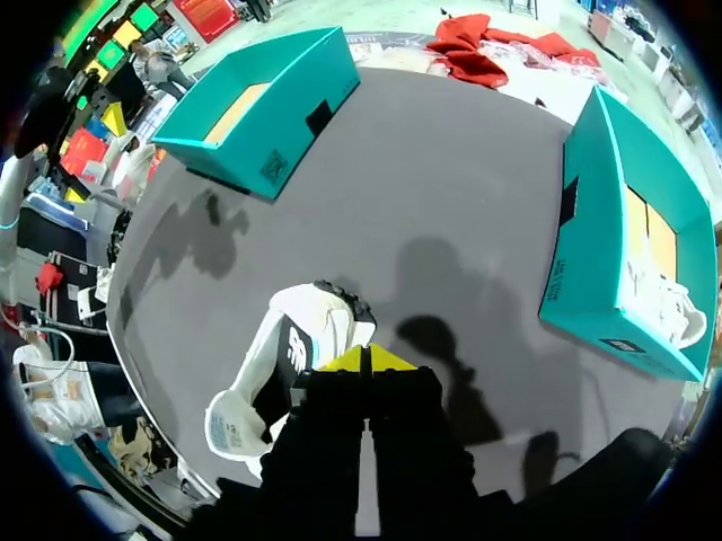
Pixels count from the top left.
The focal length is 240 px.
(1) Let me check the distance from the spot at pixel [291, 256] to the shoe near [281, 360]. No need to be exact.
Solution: 14 cm
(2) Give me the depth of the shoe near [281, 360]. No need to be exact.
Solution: 22 cm
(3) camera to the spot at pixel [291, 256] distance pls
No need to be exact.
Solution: 32 cm
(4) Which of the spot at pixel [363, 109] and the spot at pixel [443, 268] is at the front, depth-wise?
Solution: the spot at pixel [443, 268]
